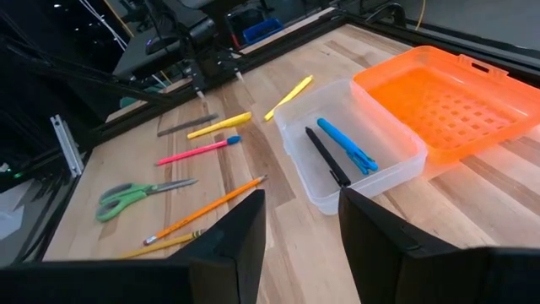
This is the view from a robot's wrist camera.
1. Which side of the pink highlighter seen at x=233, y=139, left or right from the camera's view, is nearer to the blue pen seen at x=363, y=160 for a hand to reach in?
Right.
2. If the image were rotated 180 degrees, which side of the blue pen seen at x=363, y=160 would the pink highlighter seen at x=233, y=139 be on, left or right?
Right.
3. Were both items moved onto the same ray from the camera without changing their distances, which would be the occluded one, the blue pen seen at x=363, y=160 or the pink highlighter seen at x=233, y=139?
The pink highlighter.
